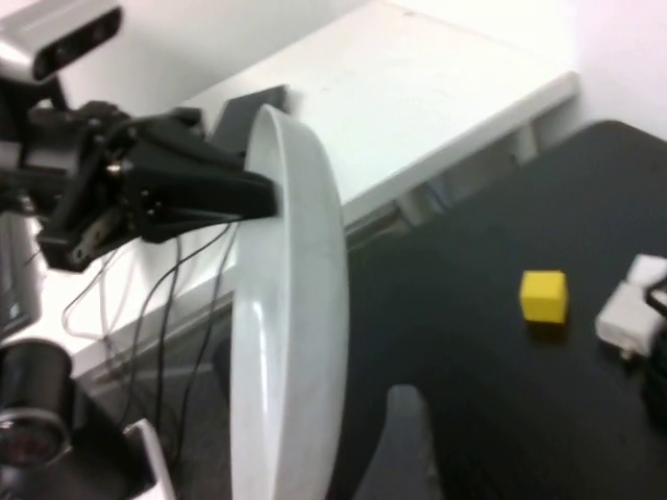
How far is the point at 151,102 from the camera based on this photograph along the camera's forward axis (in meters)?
1.430

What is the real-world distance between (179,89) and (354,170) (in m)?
0.703

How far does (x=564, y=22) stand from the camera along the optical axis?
33.91 inches

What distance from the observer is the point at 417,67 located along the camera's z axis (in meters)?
1.060

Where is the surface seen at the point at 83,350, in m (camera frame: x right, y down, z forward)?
(-0.319, 0.112, 0.824)

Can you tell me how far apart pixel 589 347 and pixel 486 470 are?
0.154 metres

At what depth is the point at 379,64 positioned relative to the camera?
3.651ft

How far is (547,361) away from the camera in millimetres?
589

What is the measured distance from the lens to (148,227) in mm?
320

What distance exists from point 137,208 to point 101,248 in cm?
2.7

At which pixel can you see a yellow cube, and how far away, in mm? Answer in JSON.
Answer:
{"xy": [544, 295], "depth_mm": 607}

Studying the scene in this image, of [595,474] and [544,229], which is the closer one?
[595,474]

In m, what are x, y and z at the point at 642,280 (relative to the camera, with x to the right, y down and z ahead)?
(0.286, 0.016, 0.585)

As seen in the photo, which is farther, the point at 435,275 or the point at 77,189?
the point at 435,275

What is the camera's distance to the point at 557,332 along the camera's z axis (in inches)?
23.96

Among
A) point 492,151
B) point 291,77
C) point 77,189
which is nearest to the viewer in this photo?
point 77,189

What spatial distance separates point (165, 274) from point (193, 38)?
728mm

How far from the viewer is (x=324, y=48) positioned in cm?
123.6
